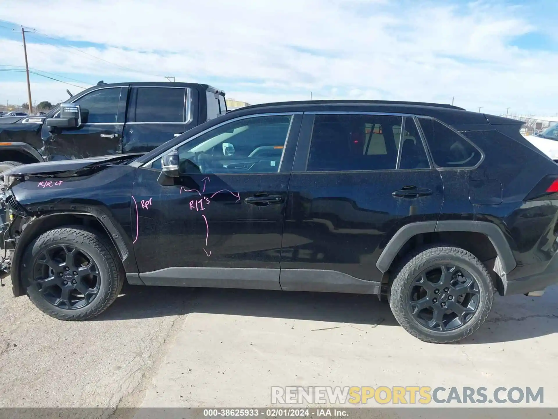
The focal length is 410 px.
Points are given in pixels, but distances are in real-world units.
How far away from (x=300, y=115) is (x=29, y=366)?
2.76 metres

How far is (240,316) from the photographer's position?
367cm

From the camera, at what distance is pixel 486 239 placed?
10.6 feet

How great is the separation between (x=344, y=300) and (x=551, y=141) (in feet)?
28.2

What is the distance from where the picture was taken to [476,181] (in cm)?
312

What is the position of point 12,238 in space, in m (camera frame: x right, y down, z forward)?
(-2.33, 0.25, 3.56)

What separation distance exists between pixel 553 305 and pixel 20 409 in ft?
15.0

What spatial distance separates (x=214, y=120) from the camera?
3.39 m

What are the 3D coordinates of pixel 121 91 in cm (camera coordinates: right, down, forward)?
(-231, -172, 595)

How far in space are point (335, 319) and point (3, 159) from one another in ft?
18.5

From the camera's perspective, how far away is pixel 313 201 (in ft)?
10.3

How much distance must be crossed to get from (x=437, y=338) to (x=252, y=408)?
1599 mm

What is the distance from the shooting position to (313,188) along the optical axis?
317cm

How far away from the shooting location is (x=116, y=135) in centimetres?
586

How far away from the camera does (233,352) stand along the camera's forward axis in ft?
10.3

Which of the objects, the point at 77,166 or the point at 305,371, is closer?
the point at 305,371

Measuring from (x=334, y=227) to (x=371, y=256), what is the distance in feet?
1.22

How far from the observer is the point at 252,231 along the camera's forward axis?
3.23m

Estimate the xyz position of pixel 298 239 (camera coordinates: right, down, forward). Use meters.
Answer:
(0.15, 0.23, 3.20)
